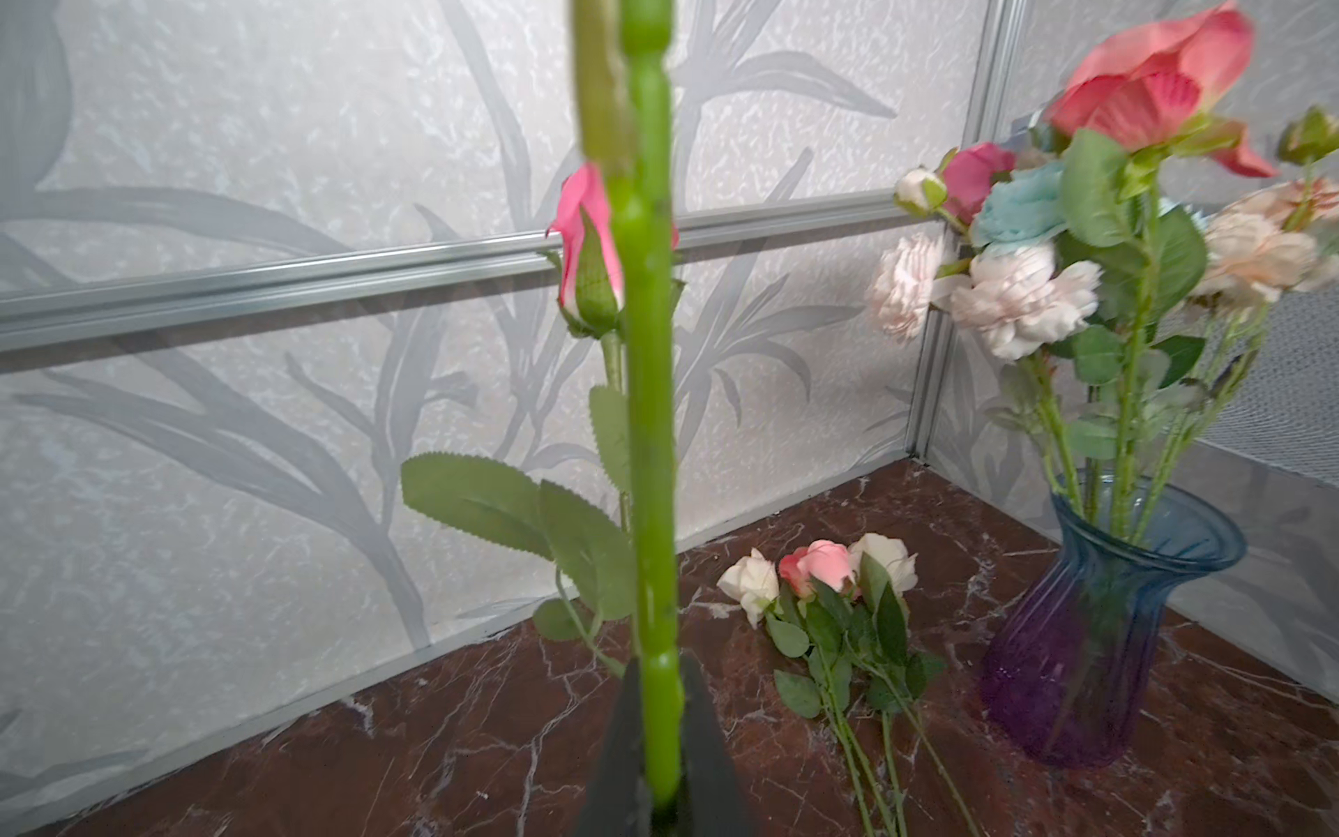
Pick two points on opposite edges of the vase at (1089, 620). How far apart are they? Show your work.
True size ≈ 23.3 cm
Opposite edges: (1016, 742), (1171, 487)
Apparent size = sqrt((1171 - 1016)^2 + (742 - 487)^2) = 298 px
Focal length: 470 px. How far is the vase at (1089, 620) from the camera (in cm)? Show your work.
Depth = focal length * true size / apparent size = 470 * 23.3 / 298 = 36.7 cm
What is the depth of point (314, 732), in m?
0.457
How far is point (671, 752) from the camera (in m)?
0.068
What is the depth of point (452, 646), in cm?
53.1
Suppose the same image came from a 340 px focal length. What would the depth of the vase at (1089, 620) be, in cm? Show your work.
Depth = focal length * true size / apparent size = 340 * 23.3 / 298 = 26.6 cm
